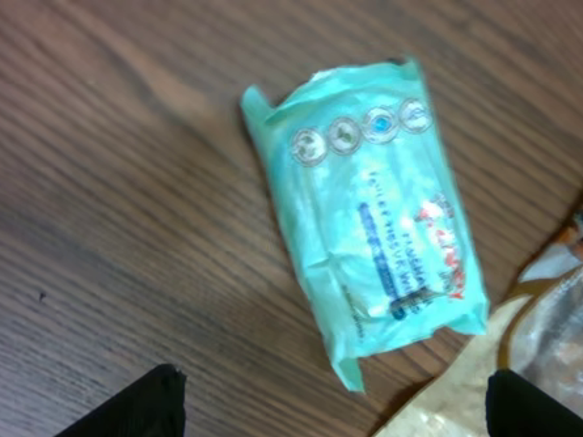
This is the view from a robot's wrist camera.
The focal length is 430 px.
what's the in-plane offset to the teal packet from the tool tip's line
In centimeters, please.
Right 1.0 cm, then up 0.3 cm.
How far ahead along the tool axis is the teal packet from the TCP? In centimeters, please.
Roughly 8.1 cm.
